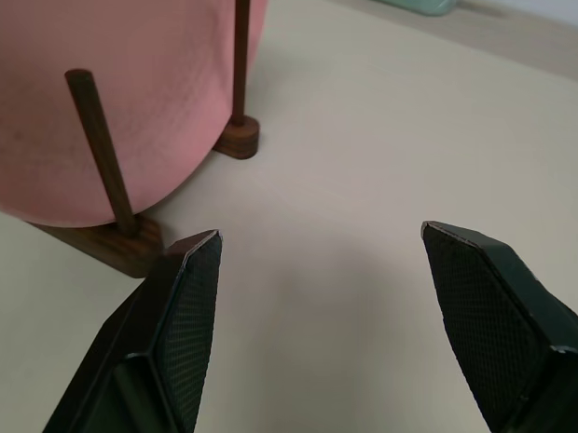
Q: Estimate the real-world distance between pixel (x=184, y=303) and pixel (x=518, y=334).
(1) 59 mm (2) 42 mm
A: 1
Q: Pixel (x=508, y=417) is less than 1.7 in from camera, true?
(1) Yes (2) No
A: 2
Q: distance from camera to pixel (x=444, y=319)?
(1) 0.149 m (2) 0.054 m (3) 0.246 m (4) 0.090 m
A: 4
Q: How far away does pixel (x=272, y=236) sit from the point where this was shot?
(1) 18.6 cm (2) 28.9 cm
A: 1
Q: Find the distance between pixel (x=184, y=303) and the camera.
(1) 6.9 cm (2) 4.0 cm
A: 1
